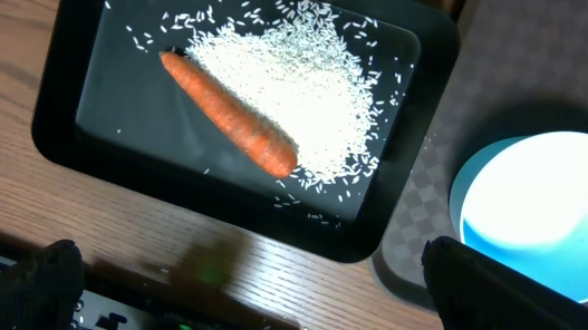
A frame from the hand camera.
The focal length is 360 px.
### How far in front of the end effector tip, along its axis, is the carrot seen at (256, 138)?
A: 77 mm
B: 17 mm
C: 36 mm
D: 165 mm
D

### By how much should the gripper move forward to bring its tips level with the black tray seen at (132, 157)?
A: 192 mm
B: 100 mm
C: 52 mm
D: 27 mm
A

### Could you tell me how far to the left or right the carrot is from the fingers?
5 mm right

### Tell me the sideways distance I'd have to cover to line up with the black tray seen at (132, 157).
A: 99 mm left
B: 99 mm right
A

